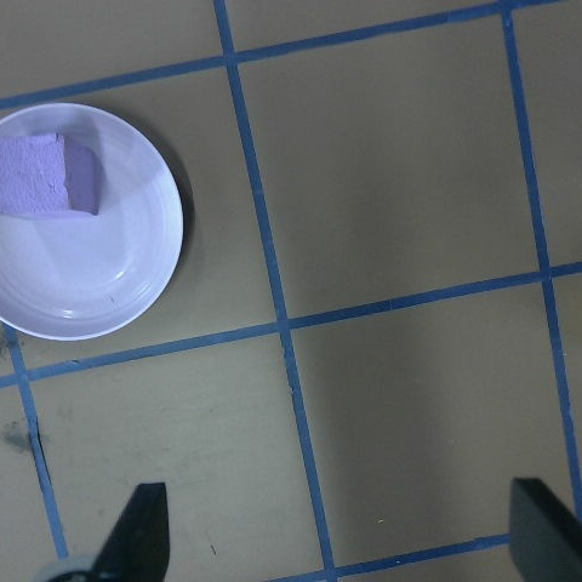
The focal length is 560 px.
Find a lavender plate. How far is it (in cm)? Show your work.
Position in the image: (81, 297)
Edge pixels: (33, 107), (95, 337)
Span in the image = sqrt((95 - 33)^2 + (337 - 107)^2) = 238 px
Real span ≈ 19.8 cm
Depth = focal length * real span / span in the image = 560 * 19.8 / 238 = 46.6 cm
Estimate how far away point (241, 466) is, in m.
0.513
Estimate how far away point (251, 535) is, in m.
0.518
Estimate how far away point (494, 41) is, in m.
0.488
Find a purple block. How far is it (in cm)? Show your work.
Position in the image: (45, 176)
Edge pixels: (47, 133), (47, 214)
Span in the image = 214 - 133 = 81 px
Real span ≈ 6.1 cm
Depth = focal length * real span / span in the image = 560 * 6.1 / 81 = 42.2 cm
